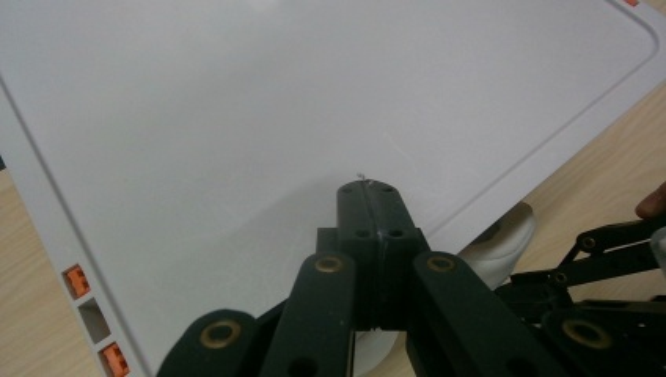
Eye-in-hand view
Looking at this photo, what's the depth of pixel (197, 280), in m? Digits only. 0.10
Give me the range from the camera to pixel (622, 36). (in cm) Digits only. 14
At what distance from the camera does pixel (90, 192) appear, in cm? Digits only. 11
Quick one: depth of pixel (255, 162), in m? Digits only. 0.12
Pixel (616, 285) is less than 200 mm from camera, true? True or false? False
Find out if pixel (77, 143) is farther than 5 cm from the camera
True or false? True
